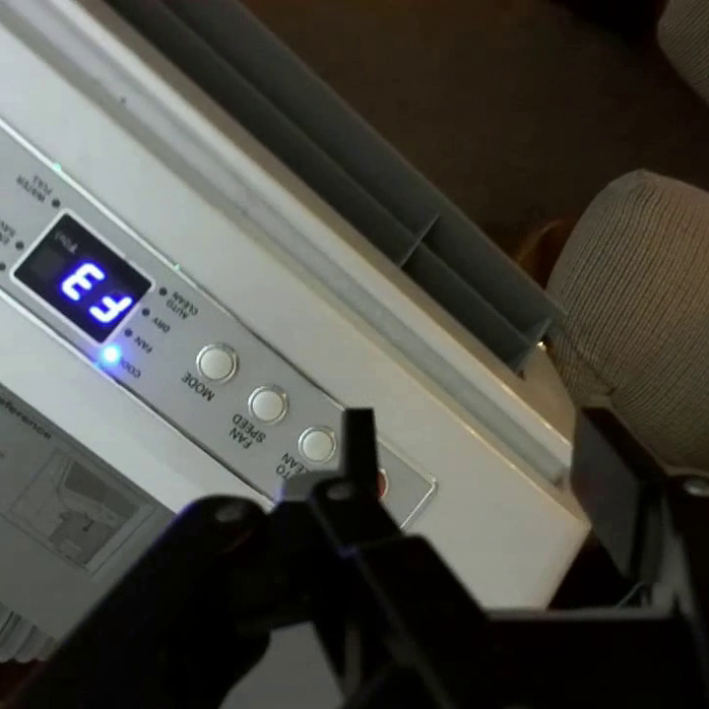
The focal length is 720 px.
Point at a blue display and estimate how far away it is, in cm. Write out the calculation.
Position in the image: (80, 277)
Opposite edges: (38, 243), (126, 314)
Span in pixels = √((126 - 38)² + (314 - 243)²) = 113 px
Real span ≈ 4.0 cm
Depth = focal length · real span / span in pixels = 720 · 4.0 / 113 = 25.5 cm
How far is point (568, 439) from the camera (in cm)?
32.0
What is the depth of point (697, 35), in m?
0.696
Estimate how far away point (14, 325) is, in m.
0.263
